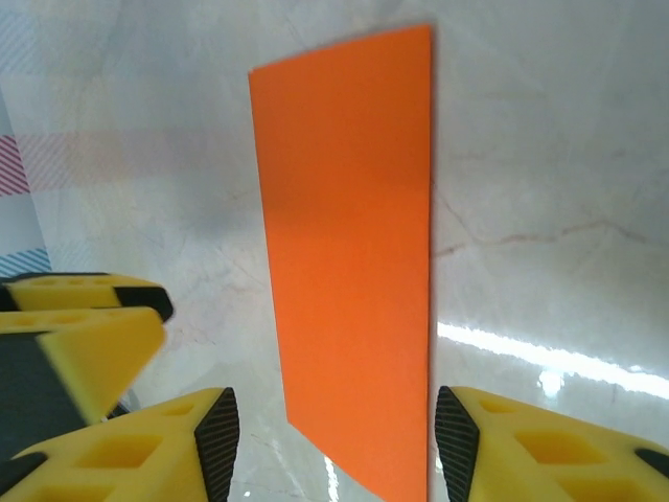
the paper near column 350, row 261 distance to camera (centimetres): 17.1
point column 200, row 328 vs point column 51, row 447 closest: point column 51, row 447
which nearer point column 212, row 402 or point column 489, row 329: point column 212, row 402
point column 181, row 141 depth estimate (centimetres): 24.7
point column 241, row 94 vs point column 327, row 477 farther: point column 327, row 477
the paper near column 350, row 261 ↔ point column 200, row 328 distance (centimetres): 16.8
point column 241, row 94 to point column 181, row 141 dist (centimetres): 7.1
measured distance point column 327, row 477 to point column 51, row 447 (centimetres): 19.1
